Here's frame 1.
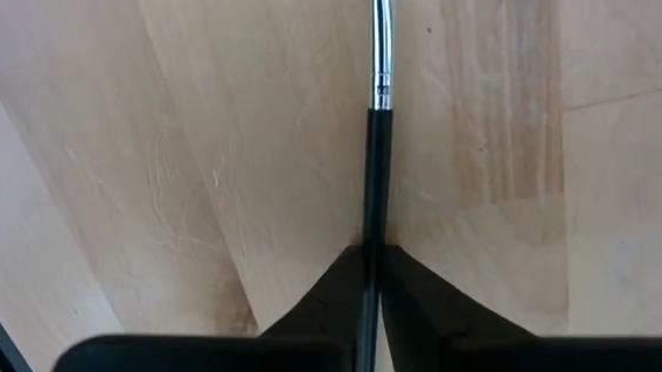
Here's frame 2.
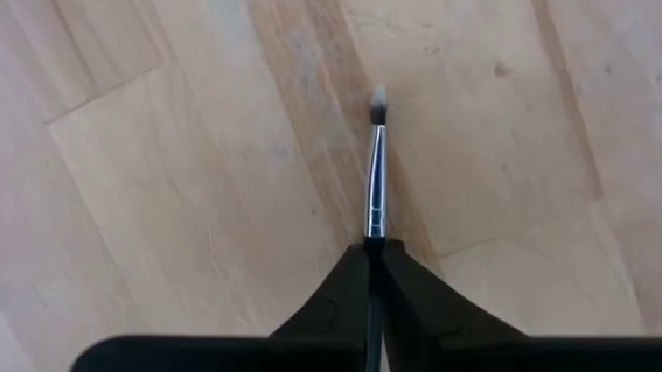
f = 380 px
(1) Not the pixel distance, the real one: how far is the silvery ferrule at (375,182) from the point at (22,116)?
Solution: 7.2 centimeters
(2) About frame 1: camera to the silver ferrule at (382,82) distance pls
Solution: 8.8 centimeters
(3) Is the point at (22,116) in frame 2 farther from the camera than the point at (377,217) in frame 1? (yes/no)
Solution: No
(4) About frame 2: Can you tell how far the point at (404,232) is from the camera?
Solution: 8.1 centimeters
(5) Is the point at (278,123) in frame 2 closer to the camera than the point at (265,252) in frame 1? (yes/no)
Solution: Yes
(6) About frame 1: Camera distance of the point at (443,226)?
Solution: 10.0 centimeters
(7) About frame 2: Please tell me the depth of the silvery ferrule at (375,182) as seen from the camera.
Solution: 7.8 centimeters
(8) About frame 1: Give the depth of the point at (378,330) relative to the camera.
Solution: 11.0 centimeters
